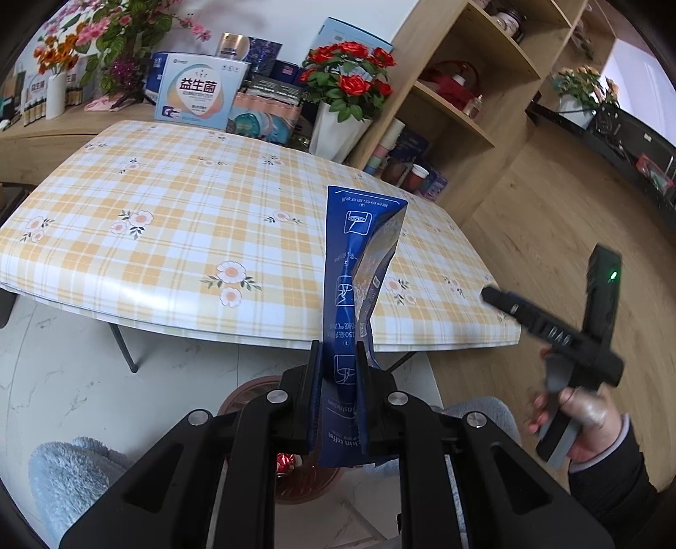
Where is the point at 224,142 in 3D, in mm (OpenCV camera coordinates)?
(-284, -351, 552)

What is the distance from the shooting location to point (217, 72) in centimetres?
52.3

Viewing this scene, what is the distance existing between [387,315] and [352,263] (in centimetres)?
28.5

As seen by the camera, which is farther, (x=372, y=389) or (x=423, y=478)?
(x=372, y=389)

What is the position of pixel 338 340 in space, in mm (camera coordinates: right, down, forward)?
(1, 27, 115)

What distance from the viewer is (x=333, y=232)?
0.420 ft

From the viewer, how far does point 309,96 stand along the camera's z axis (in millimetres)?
648

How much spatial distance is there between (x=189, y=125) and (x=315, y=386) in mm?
884

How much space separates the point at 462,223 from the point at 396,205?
3.386 feet

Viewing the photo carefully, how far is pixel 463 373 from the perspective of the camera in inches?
34.76

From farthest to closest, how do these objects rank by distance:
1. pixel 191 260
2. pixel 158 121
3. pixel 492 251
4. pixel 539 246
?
pixel 492 251
pixel 539 246
pixel 158 121
pixel 191 260

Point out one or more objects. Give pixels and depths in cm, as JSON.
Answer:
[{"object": "yellow plaid floral tabletop", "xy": [190, 220], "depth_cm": 33.9}, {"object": "tall blue foil coffee pouch", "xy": [353, 270], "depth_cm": 12.2}]

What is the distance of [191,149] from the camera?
471mm

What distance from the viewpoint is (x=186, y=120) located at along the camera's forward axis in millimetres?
612

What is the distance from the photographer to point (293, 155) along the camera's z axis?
0.655 meters

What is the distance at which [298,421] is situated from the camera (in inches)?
2.78

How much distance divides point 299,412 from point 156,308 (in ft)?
0.846
